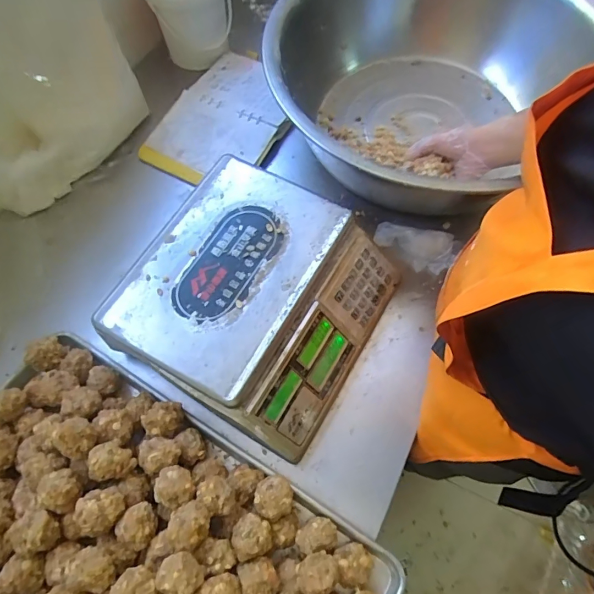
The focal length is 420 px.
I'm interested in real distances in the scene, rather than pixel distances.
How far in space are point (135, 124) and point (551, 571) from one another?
1.474 meters

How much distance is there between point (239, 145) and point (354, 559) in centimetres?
68.2

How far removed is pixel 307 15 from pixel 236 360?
61.1 centimetres

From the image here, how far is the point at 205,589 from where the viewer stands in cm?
43.7

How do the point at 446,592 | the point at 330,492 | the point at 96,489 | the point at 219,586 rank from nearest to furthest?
the point at 219,586, the point at 96,489, the point at 330,492, the point at 446,592

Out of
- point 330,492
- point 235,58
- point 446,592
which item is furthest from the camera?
point 446,592

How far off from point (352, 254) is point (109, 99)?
1.713 feet

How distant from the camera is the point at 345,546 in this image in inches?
20.27

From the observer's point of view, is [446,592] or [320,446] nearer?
[320,446]

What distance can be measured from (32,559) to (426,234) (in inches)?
26.96

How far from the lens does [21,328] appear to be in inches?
26.64

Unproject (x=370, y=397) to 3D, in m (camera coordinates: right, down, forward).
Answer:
(0.107, 0.147, 0.604)

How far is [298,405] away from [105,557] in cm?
27.4

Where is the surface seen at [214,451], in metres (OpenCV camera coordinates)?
(-0.115, 0.217, 0.583)

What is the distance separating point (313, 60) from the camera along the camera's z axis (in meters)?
0.795

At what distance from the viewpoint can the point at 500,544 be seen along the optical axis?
3.913 feet

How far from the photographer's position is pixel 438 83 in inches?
33.72

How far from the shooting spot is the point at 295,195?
0.618 metres

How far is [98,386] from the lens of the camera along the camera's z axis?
0.588 m

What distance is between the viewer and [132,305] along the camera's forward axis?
0.548 metres

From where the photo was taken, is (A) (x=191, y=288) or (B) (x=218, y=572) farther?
(A) (x=191, y=288)

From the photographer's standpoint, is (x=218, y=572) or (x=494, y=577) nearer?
(x=218, y=572)

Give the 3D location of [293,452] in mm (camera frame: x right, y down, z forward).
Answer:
(-4, 211, 560)
